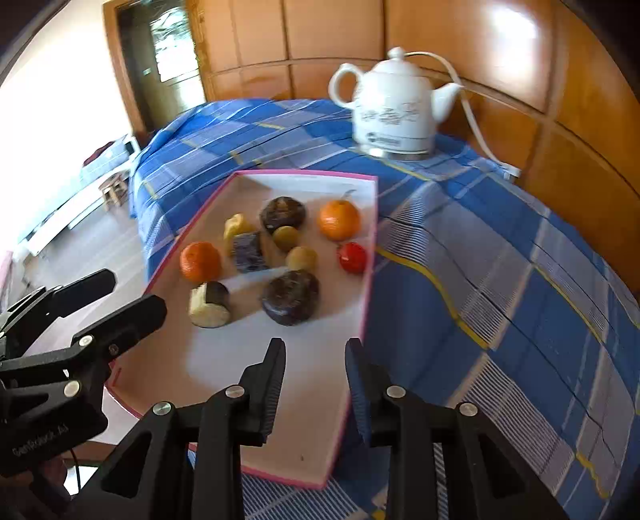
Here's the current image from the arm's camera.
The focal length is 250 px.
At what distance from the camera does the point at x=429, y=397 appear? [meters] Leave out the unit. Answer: 0.149
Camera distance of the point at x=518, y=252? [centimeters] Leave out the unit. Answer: 22.9
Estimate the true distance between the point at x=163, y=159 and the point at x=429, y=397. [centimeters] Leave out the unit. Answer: 69.0
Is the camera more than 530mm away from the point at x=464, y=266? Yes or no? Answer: No.
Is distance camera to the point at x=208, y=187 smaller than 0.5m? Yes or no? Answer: Yes.
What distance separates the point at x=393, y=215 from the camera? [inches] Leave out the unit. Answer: 10.4
